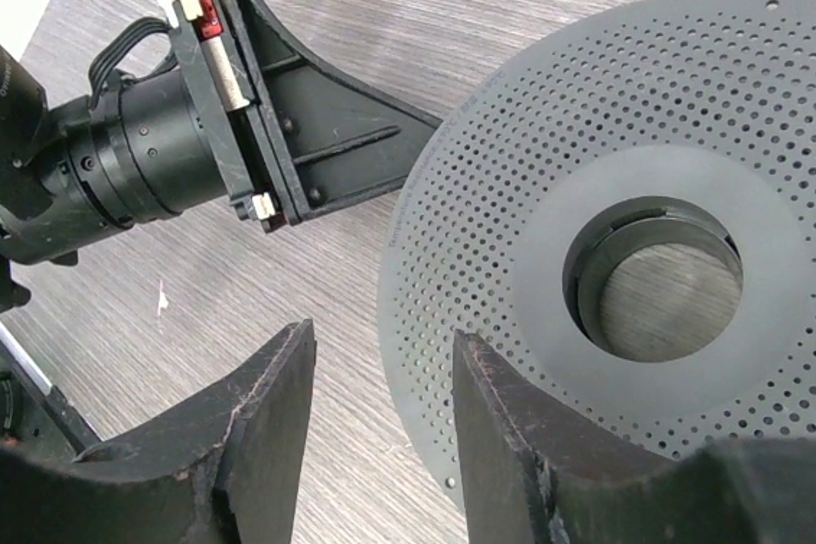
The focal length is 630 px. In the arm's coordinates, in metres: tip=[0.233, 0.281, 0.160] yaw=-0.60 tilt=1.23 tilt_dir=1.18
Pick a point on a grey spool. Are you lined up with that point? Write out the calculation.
Grey spool: pixel (743, 126)
Going straight down, the gripper lands at: (498, 380)
Error right in the image ≈ 0.085 m
Error up in the image ≈ 0.074 m
Image right, in the arm's axes = (cos(yaw), sin(yaw)) = (cos(-0.60), sin(-0.60)) = (0.825, -0.565)
Image up, in the arm's axes = (-sin(yaw), cos(yaw)) = (0.565, 0.825)
Move = error right × image right + error up × image up = 0.085 × (0.825, -0.565) + 0.074 × (0.565, 0.825) = (0.112, 0.013) m
New position = tip + move = (0.233, 0.281) + (0.112, 0.013) = (0.345, 0.294) m
Distance to move = √(0.112² + 0.013²) = 0.113 m
Lined up (within 0.02 m)? 0.113 ≥ 0.02, so no
